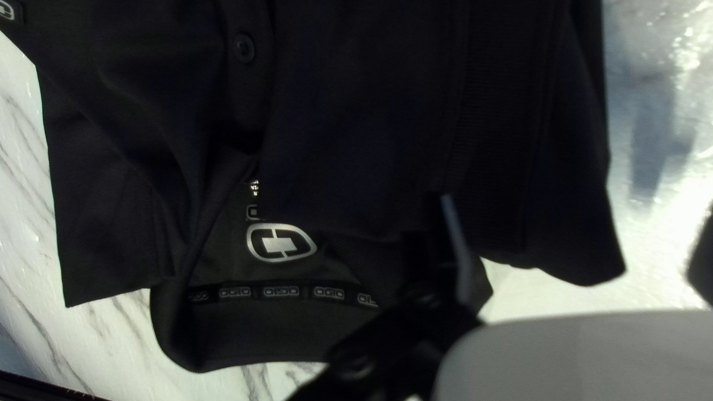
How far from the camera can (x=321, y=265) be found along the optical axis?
23.4 cm

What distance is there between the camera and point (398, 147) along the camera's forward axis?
0.173 m

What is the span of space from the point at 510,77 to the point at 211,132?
0.134m

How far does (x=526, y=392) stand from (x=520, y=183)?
0.092 metres

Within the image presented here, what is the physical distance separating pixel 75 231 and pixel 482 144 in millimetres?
204

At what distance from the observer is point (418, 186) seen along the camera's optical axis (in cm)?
16.7

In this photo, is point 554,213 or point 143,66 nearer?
point 554,213

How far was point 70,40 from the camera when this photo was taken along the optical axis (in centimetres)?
22.2

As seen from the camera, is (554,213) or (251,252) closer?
(554,213)

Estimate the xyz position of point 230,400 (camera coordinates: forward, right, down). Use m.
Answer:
(0.326, -0.088, 0.140)

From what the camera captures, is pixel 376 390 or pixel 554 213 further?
pixel 554 213

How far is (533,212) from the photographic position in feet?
0.475

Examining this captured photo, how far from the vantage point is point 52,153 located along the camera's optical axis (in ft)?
0.821

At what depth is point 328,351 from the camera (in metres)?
0.246

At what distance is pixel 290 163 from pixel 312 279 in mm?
76

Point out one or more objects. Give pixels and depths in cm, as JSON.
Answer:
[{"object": "pale badge", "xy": [281, 242], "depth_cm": 23.6}, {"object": "button", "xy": [244, 47], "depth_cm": 20.0}]

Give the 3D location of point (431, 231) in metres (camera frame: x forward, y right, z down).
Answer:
(0.126, 0.020, 0.008)

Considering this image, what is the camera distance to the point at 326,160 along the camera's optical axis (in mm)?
183
